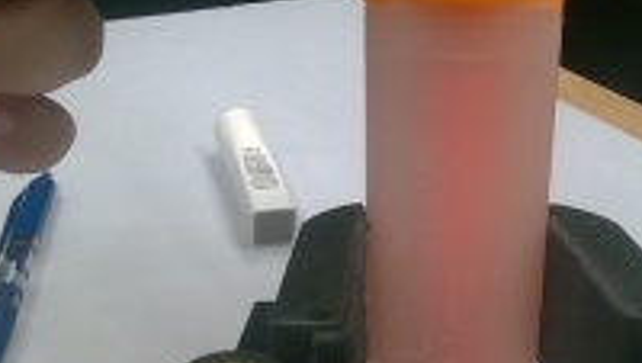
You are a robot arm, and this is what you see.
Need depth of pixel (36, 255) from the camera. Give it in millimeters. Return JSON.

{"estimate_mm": 292}

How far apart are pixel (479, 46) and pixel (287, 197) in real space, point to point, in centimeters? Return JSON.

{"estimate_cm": 22.9}

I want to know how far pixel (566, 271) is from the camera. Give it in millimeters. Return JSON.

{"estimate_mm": 78}

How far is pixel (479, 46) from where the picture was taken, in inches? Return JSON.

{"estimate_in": 3.2}

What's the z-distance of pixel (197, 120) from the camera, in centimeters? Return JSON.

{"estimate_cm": 40.9}

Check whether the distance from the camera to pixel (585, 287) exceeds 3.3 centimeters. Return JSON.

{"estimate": true}

